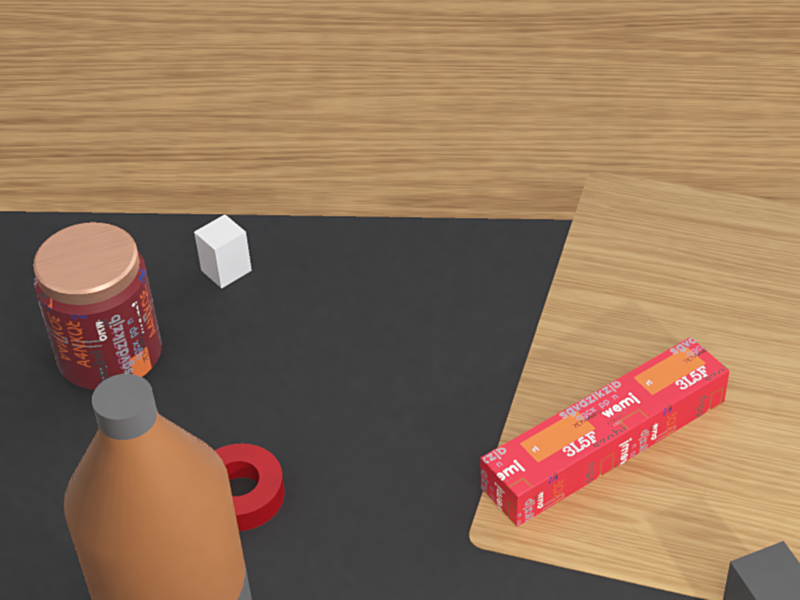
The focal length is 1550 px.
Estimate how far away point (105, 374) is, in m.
1.172
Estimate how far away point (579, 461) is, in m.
1.080
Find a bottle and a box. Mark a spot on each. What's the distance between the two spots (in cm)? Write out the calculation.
Bottle: pixel (152, 506), depth ≈ 78.8 cm
Box: pixel (603, 430), depth ≈ 109.6 cm
Difference in the image plane ≈ 27.0 cm
Depth difference = 109.6 - 78.8 = 30.8 cm
Straight-line distance = √(difference in the image plane² + depth difference²) = √(27.0² + 30.8²) = 41.0 cm
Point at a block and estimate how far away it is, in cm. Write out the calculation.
Location: (223, 251)
Edges: (217, 219), (229, 282)
Apparent size = √((229 - 217)² + (282 - 219)²) = 64 px
Actual size ≈ 5.2 cm
Distance from the camera = focal length · actual size / apparent size = 1550 · 5.2 / 64 = 125.9 cm
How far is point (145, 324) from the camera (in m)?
1.168
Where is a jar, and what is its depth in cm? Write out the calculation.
Location: (96, 304)
Edges: (43, 318), (149, 289)
Apparent size = √((149 - 43)² + (318 - 289)²) = 110 px
Actual size ≈ 8.0 cm
Distance from the camera = focal length · actual size / apparent size = 1550 · 8.0 / 110 = 112.7 cm
